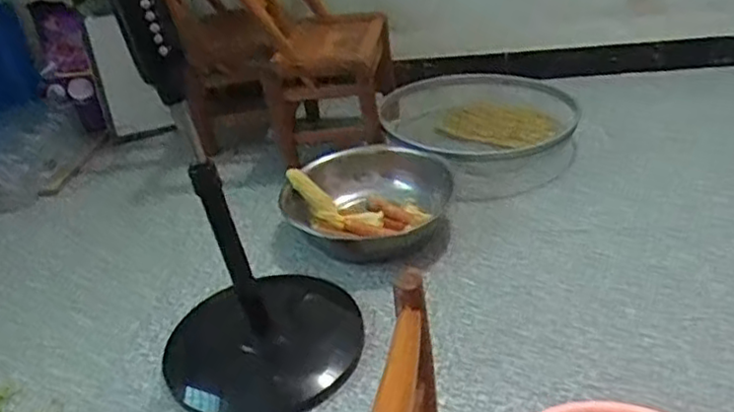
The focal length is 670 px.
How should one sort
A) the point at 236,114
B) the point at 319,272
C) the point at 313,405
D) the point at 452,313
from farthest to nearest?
the point at 236,114 > the point at 319,272 > the point at 452,313 > the point at 313,405

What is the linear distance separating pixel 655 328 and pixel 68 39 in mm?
1692

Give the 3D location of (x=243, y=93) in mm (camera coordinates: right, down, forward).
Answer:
(-302, -276, 1645)

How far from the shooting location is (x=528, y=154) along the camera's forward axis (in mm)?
1513

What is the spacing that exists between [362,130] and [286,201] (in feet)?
0.910

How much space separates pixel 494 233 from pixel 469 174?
160 mm

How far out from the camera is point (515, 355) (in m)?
1.135

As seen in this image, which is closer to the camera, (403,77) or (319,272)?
(319,272)

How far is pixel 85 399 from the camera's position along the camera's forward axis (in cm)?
115.6

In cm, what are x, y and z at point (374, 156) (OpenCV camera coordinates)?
(1.6, -11.1, 149.8)

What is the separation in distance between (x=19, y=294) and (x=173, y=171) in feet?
1.530

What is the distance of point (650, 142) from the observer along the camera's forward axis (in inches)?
65.45

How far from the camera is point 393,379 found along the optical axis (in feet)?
2.096

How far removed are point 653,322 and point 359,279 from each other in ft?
1.767

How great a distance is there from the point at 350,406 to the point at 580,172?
32.06 inches

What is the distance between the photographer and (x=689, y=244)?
134.3 cm

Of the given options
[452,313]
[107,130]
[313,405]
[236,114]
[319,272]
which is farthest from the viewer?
[107,130]

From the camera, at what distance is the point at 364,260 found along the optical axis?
4.441 feet

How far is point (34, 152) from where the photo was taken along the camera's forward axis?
68.95 inches

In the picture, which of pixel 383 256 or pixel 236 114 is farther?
pixel 236 114

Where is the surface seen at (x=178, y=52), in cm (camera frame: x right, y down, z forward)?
(-25.2, -20.5, 90.0)

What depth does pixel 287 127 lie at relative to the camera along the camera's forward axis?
1608 mm

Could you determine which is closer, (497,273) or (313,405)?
(313,405)
